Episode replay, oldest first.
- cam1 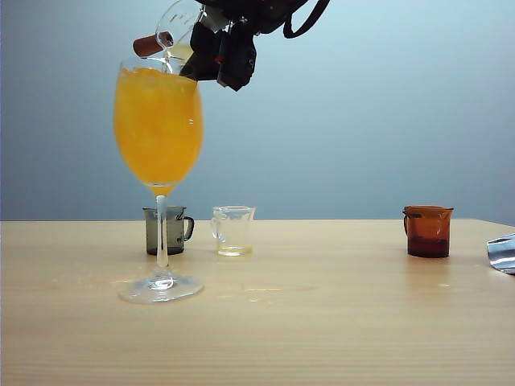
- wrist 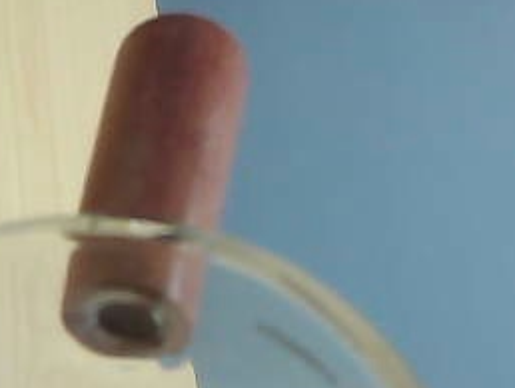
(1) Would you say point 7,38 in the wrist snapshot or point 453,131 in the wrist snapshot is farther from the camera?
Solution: Point 453,131 in the wrist snapshot
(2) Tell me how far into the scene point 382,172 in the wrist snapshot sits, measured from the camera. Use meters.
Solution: 1.69 m
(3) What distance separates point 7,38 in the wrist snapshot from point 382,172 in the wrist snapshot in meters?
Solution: 1.22 m
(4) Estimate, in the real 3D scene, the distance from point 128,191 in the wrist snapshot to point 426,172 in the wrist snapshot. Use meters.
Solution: 1.58 m
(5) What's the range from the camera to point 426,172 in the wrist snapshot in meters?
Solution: 1.65 m
